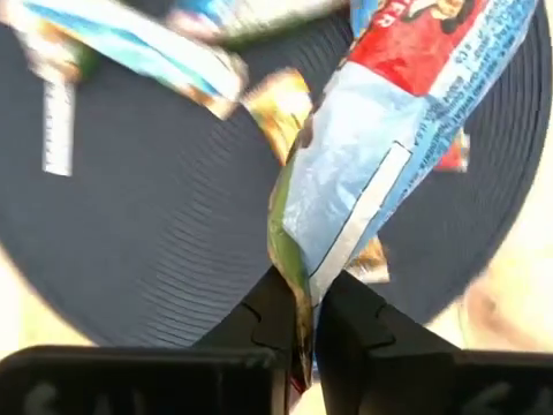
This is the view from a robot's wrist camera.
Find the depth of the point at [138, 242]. 9.1 in
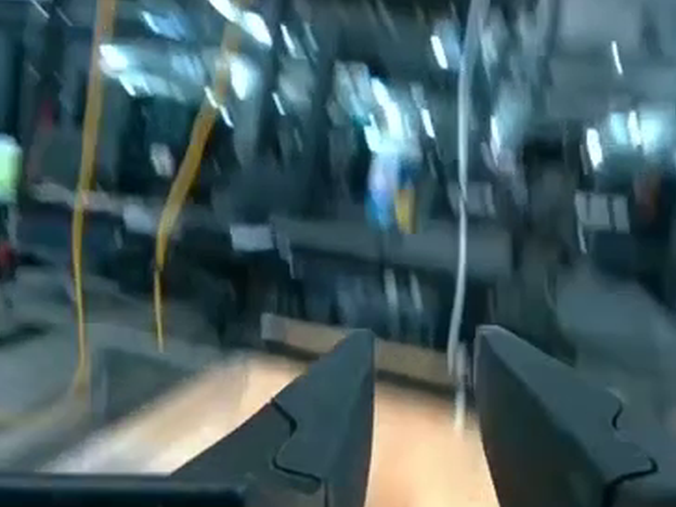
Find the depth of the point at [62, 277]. 155.7 in
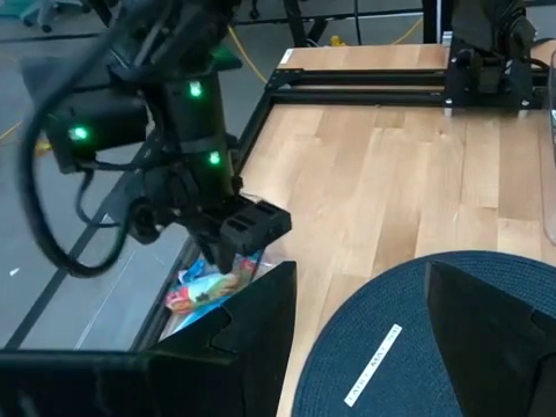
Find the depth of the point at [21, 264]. 80.9 in
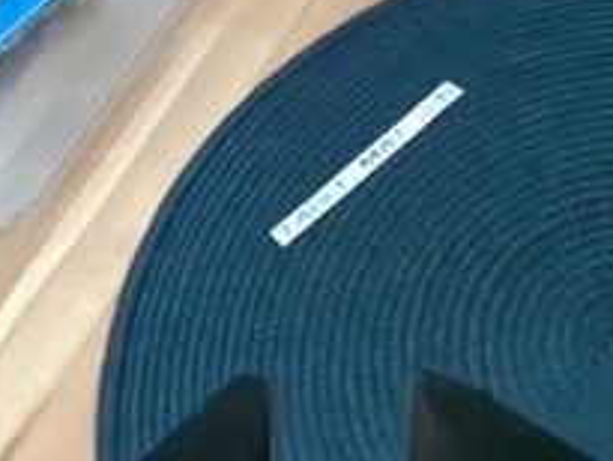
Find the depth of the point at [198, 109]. 16.8 in
